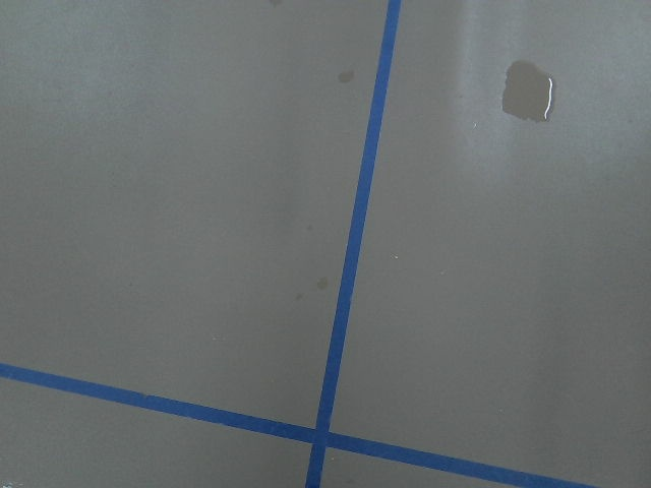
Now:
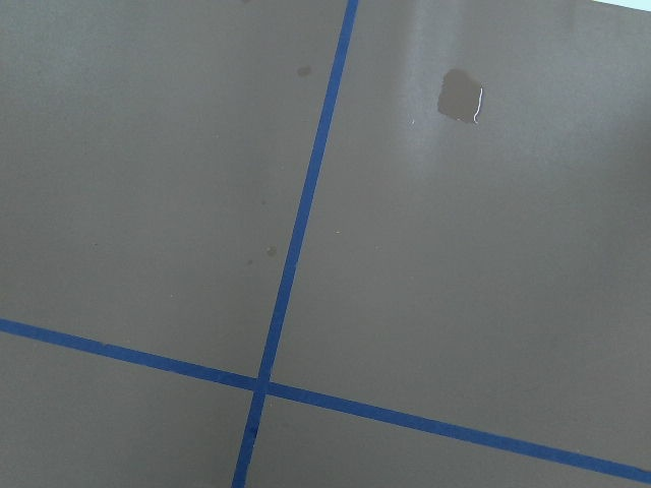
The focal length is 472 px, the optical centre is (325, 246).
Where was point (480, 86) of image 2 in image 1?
[550, 79]
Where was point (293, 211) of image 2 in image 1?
[343, 237]
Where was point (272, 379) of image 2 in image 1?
[331, 429]
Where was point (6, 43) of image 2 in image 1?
[23, 70]
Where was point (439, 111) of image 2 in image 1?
[505, 110]
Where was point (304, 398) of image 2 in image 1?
[369, 449]
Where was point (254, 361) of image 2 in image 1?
[311, 409]
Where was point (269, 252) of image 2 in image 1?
[319, 284]
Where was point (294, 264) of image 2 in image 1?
[348, 297]
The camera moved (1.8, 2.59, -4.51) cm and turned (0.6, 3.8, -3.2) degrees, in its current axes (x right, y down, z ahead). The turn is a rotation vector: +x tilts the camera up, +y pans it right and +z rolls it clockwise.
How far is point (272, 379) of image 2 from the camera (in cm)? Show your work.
Same point in image 1: (331, 429)
Lens distortion: small
Corrected for the turn = (331, 429) rotated by (-0.6, -3.8, 3.2) degrees = (289, 434)
Parallax in y = 434 - 379 = 55 px
Pixels from centre = 434 - 246 = 188 px
Depth = (focal length * move down - pixels from centre * move ahead) / parallax = (472 * 2.59 - 188 * (-4.51)) / 55 = (1222.48 - (-847.88)) / 55 = 2070.36 / 55 = 37.6 cm
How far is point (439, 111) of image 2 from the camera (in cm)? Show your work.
Same point in image 1: (505, 110)
Lens distortion: small
Corrected for the turn = (505, 110) rotated by (-0.6, -3.8, 3.2) degrees = (476, 128)
Parallax in x = 476 - 439 = 37 px
Pixels from centre = 476 - 325 = 151 px
Depth = (focal length * move right - pixels from centre * move ahead) / parallax = (472 * 1.8 - 151 * (-4.51)) / 37 = (849.6 - (-681.01)) / 37 = 1530.61 / 37 = 41.4 cm
